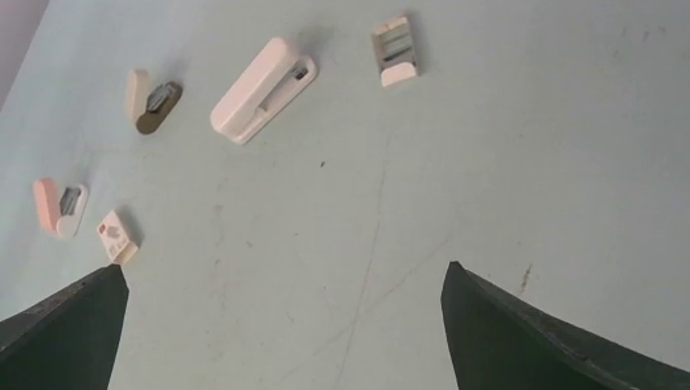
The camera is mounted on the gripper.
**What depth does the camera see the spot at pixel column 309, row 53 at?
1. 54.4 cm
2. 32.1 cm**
1

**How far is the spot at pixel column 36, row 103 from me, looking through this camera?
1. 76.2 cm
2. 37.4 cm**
1

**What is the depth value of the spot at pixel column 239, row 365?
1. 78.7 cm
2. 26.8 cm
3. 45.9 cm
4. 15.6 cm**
3

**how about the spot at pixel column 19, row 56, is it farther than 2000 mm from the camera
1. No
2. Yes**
1

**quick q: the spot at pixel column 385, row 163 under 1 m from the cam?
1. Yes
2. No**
1

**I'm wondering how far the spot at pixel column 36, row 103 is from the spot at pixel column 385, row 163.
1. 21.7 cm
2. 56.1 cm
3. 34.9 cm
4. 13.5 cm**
2

